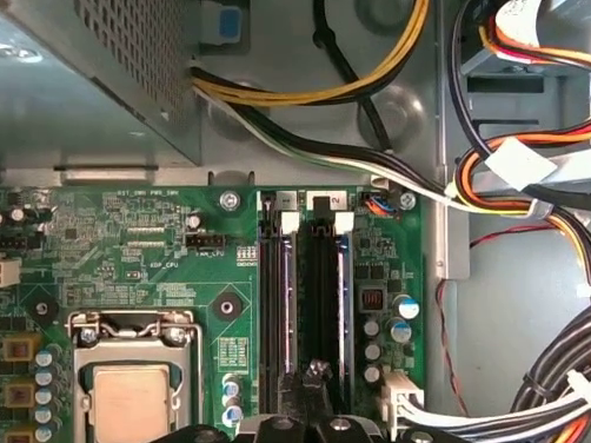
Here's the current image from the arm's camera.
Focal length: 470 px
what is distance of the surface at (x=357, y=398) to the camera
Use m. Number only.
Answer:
0.183
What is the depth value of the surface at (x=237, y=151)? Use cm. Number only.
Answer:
19.8
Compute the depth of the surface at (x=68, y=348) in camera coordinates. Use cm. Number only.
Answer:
18.3
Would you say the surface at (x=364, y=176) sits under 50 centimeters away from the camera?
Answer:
yes
